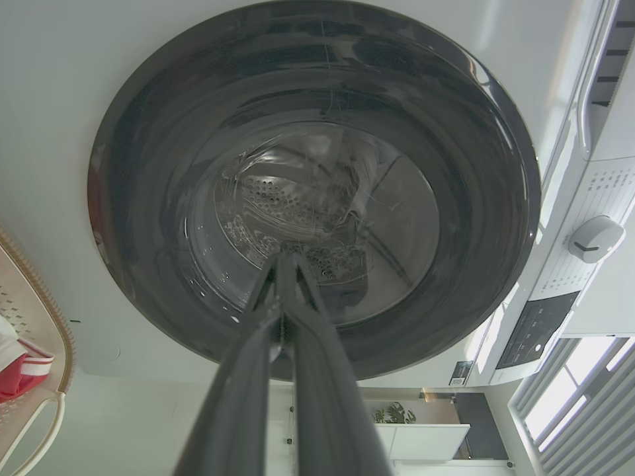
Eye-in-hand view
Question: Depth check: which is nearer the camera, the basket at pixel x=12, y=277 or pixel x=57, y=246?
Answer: The basket at pixel x=12, y=277.

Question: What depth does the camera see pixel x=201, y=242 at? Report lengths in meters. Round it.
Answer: Approximately 0.41m.

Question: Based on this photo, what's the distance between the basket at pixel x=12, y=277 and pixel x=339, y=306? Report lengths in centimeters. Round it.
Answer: Approximately 43cm.

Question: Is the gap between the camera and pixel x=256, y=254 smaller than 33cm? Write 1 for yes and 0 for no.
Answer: 0

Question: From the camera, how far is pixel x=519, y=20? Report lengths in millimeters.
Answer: Approximately 280mm.

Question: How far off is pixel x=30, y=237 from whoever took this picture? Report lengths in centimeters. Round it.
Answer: Approximately 39cm.

